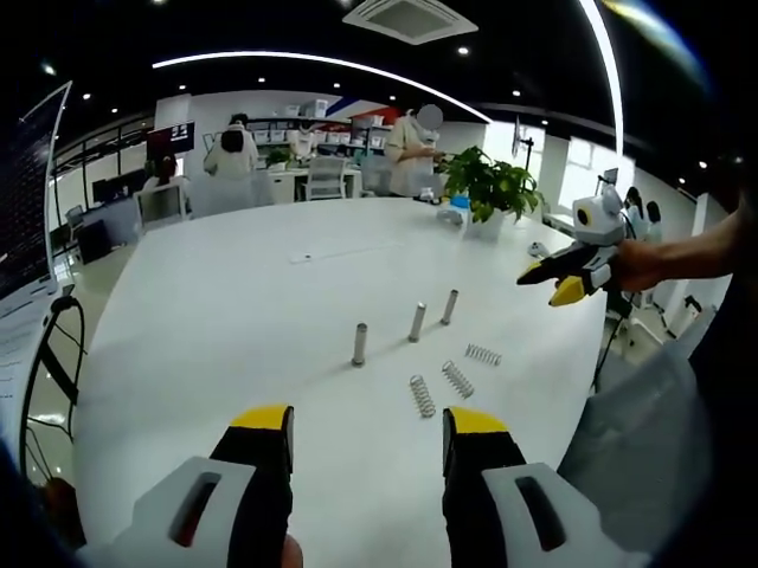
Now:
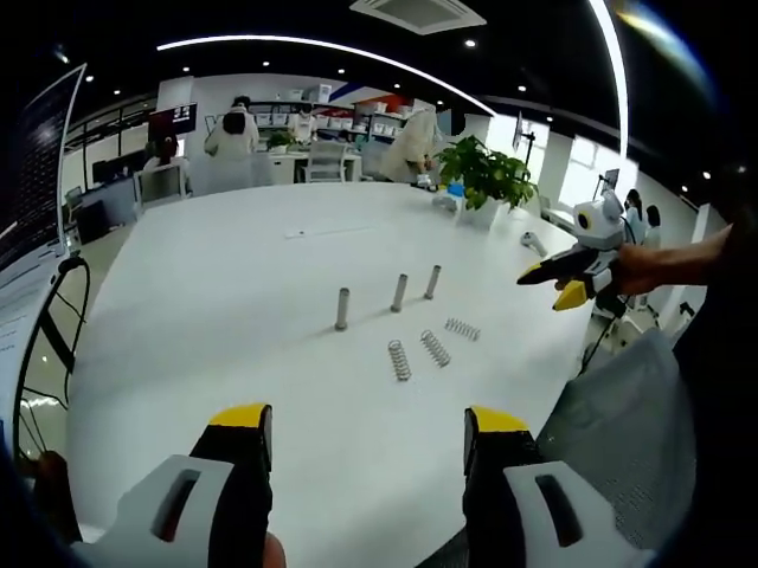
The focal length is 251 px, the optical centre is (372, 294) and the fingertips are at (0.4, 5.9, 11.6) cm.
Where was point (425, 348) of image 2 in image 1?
[447, 379]
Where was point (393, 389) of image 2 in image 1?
[417, 427]
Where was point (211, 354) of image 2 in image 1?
[220, 394]
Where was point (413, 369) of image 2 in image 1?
[437, 404]
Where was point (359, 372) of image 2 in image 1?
[381, 412]
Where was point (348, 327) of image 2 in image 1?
[366, 361]
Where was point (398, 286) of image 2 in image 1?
[416, 317]
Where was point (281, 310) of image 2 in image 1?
[292, 345]
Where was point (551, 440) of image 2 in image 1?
[571, 464]
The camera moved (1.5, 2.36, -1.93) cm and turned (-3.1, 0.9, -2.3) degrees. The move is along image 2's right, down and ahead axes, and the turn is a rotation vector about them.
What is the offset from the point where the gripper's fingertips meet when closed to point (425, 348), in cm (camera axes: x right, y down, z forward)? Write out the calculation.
In image 1: (447, 379)
Lens distortion: too large to triangulate
Estimated depth ≈ 31.4 cm
Right of the camera ≈ 6.9 cm
Down from the camera ≈ 6.9 cm
Offset = (right, down, depth) − fingertips = (6.9, 6.9, 31.4) − (0.4, 5.9, 11.6) = (6.5, 1.0, 19.8) cm
Would closing now pinch that exact spot? no
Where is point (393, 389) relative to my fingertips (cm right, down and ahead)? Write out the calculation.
In image 1: (417, 427)
Lens distortion: too large to triangulate
Estimated depth ≈ 25.4 cm
Right of the camera ≈ 2.3 cm
Down from the camera ≈ 10.2 cm
Offset = (right, down, depth) − fingertips = (2.3, 10.2, 25.4) − (0.4, 5.9, 11.6) = (1.9, 4.3, 13.8) cm
Would closing now pinch that exact spot? no
